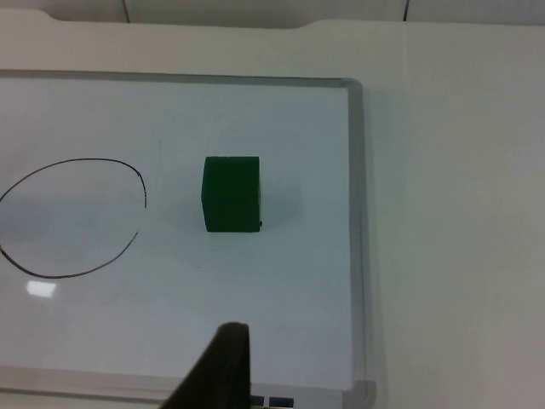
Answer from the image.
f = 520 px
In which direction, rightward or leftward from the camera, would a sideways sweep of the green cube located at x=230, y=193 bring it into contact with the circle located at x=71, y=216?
leftward
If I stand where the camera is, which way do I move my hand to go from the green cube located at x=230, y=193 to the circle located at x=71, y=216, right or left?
left
